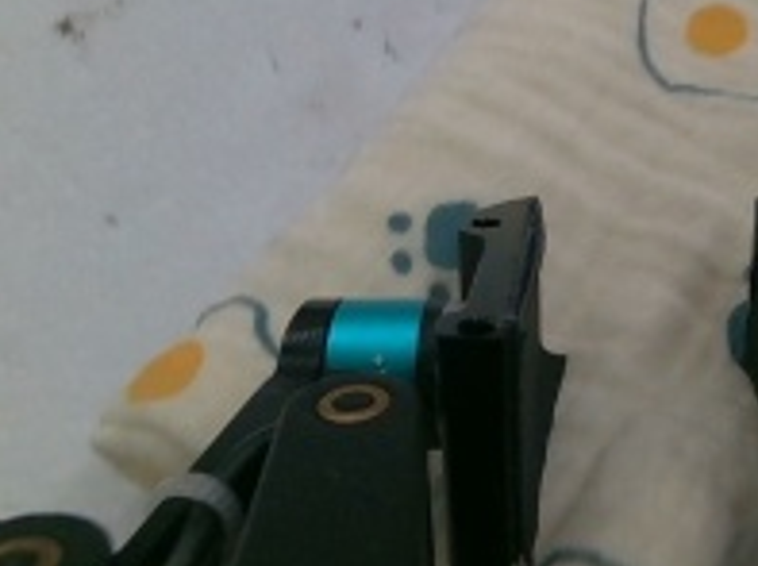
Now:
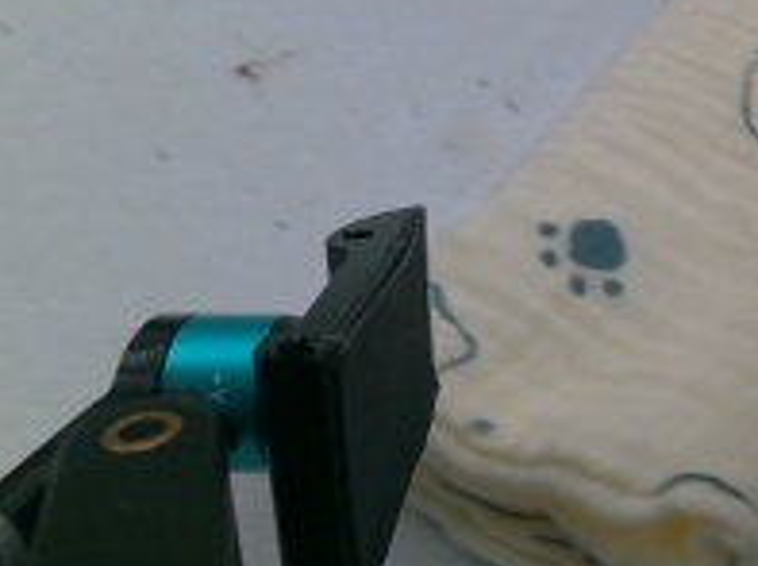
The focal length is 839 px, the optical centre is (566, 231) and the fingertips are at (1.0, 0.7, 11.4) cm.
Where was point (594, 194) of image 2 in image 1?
[455, 168]
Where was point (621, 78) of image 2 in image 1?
[490, 15]
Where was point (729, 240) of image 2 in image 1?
[618, 219]
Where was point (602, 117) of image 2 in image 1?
[465, 65]
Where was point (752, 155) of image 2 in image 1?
[648, 103]
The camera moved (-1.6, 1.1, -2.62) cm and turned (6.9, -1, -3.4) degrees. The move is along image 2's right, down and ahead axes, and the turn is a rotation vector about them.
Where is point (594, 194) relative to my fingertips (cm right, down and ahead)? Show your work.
Match in image 1: (455, 168)
Lens distortion: small
Corrected for the turn = (455, 168) rotated by (-6.9, 1, 3.4) degrees = (471, 263)
Parallax in x = 471 − 594 = -123 px
Pixels from centre = 471 − 566 = -95 px
Depth = (focal length × move right − pixels from centre × move ahead) ÷ parallax = (839 × (-1.6) − (-95) × (-2.62)) ÷ (-123) = (-1342.4 − 248.9) ÷ (-123) = -1591.3 ÷ (-123) = 12.9 cm
Right of the camera = (x − centre x) × depth ÷ focal length = (594 − 566) × 12.9 ÷ 839 = 0.4 cm
Down from the camera = (y − centre y) × depth ÷ focal length = (194 − 231) × 12.9 ÷ 839 = -0.6 cm
Offset = (right, down, depth) − fingertips = (0.4, -0.6, 12.9) − (1.0, 0.7, 11.4) = (-0.6, -1.3, 1.5) cm
Would the fingertips close on that exact spot? no
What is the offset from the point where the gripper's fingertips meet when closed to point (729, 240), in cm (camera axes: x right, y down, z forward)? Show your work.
Match in image 1: (618, 219)
Lens distortion: small
Corrected for the turn = (618, 219) rotated by (-6.9, 1, 3.4) degrees = (631, 324)
Parallax in x = 631 − 729 = -98 px
Pixels from centre = 631 − 566 = 65 px
Depth = (focal length × move right − pixels from centre × move ahead) ÷ parallax = (839 × (-1.6) − 65 × (-2.62)) ÷ (-98) = (-1342.4 − (-170.3)) ÷ (-98) = -1172.1 ÷ (-98) = 12.0 cm
Right of the camera = (x − centre x) × depth ÷ focal length = (729 − 566) × 12.0 ÷ 839 = 2.3 cm
Down from the camera = (y − centre y) × depth ÷ focal length = (240 − 231) × 12.0 ÷ 839 = 0.1 cm
Offset = (right, down, depth) − fingertips = (2.3, 0.1, 12.0) − (1.0, 0.7, 11.4) = (1.3, -0.6, 0.6) cm
Would the fingertips close on that exact spot? maybe
